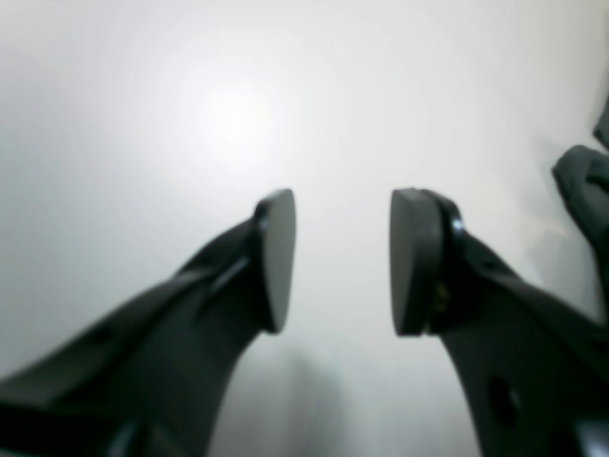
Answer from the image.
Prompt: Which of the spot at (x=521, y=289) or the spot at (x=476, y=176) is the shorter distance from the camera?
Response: the spot at (x=521, y=289)

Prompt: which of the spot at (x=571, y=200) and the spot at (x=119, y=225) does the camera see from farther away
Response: the spot at (x=571, y=200)

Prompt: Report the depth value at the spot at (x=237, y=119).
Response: 20.5 cm

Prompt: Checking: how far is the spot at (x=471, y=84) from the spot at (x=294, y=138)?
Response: 16.0 cm

